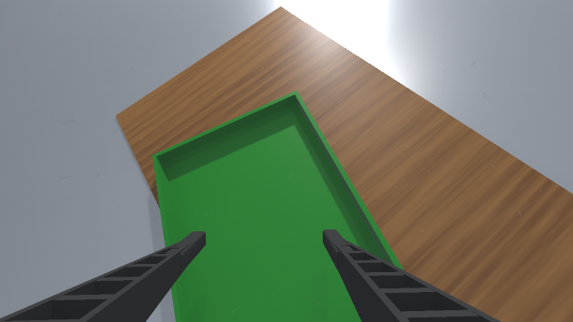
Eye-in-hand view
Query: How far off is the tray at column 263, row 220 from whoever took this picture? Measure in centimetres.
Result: About 20.1 centimetres
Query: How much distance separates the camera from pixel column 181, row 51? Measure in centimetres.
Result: About 33.2 centimetres
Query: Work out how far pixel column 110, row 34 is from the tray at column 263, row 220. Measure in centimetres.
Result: About 42.5 centimetres
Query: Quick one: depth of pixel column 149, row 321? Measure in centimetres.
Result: About 18.7 centimetres
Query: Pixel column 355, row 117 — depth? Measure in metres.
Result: About 0.233 metres
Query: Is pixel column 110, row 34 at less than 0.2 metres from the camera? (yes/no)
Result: No
